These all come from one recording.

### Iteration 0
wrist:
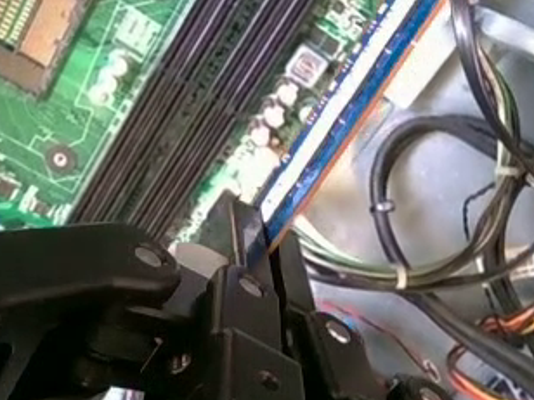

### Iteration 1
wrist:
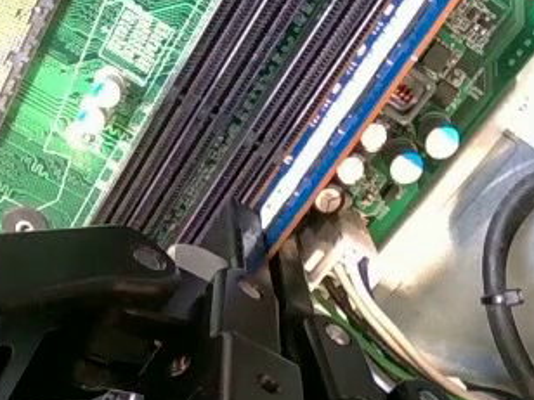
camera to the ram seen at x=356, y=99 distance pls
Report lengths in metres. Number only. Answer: 0.148
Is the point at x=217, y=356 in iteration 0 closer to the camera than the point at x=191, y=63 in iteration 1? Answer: yes
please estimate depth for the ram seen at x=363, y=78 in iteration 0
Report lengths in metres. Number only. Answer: 0.151
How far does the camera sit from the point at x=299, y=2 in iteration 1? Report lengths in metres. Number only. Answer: 0.152
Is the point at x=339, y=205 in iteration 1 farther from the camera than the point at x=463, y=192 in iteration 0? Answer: no
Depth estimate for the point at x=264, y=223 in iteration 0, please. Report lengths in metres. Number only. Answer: 0.155
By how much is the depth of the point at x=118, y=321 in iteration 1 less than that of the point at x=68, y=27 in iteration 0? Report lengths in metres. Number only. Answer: 0.135
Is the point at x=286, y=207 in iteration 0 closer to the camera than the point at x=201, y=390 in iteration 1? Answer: no
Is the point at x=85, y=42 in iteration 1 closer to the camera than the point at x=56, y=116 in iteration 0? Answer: yes
